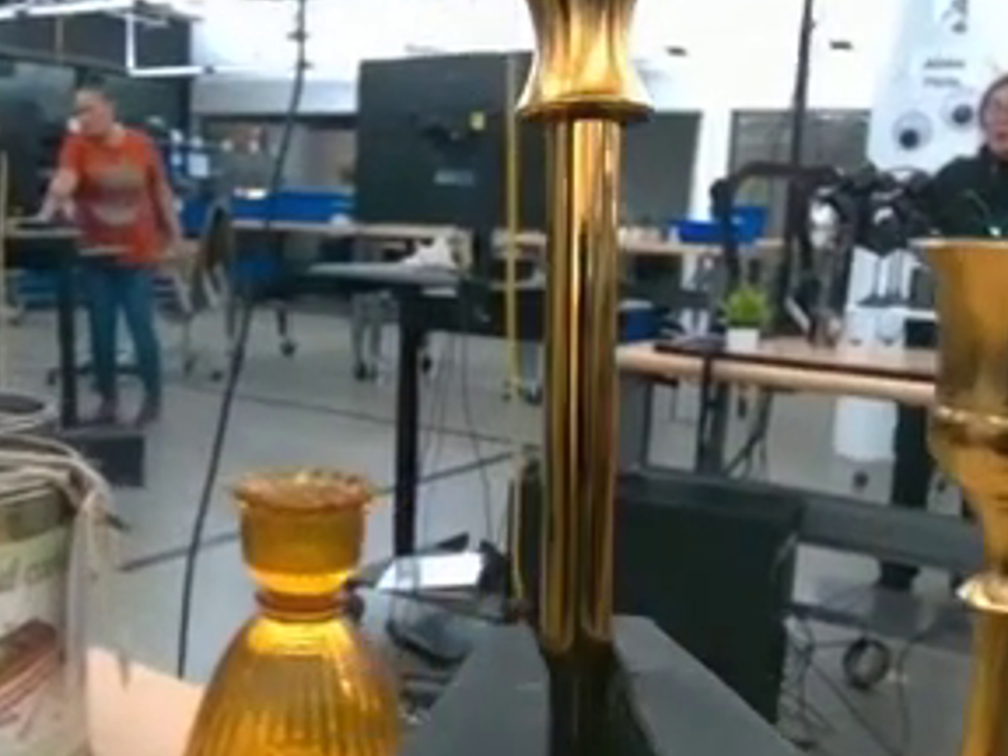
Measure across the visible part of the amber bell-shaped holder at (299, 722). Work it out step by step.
Physical size ~ 4.8 cm
Edges: (224, 652), (398, 691)
Apparent size = sqrt((398 - 224)**2 + (691 - 652)**2) = 178 px
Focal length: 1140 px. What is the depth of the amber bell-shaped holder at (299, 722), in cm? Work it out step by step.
Depth = focal length * physical size / apparent size = 1140 * 4.8 / 178 = 30.7 cm
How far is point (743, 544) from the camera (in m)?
2.31
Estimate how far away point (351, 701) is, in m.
0.30
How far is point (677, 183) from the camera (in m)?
5.68
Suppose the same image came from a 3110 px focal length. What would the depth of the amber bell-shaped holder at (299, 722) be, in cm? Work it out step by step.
Depth = focal length * physical size / apparent size = 3110 * 4.8 / 178 = 83.9 cm
